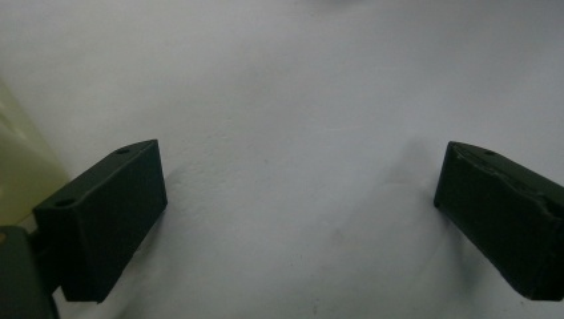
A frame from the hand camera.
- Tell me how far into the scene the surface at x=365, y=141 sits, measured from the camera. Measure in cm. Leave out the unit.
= 11
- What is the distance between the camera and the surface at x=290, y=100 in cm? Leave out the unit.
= 11
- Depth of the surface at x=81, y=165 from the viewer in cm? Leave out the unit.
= 10
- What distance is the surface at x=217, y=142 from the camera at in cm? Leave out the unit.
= 11
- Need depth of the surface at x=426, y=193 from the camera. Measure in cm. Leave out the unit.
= 10
